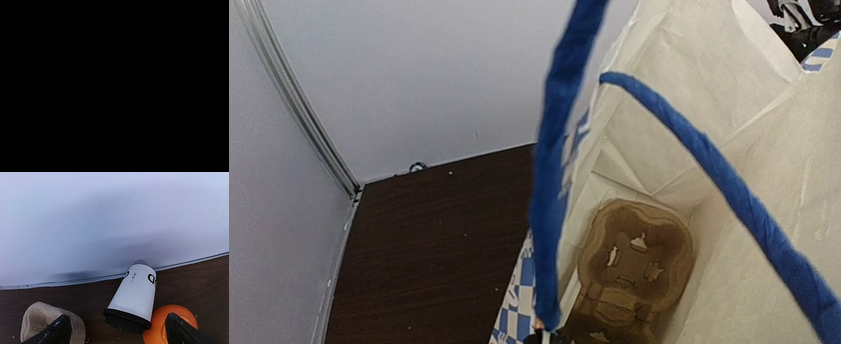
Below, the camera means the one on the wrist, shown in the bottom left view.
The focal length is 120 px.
How far past the fingertips, in the pointing direction, is the takeout cup @ (134, 295), in inches? Reply in plain English.
The fingertips would draw even with the takeout cup @ (134, 295) after a forward move of 3.4 in.

left/right distance from the fingertips to the takeout cup @ (134, 295)
Measure in inches. Reply in plain English.
Measured sideways from the fingers, the position of the takeout cup @ (134, 295) is 1.1 in to the right.

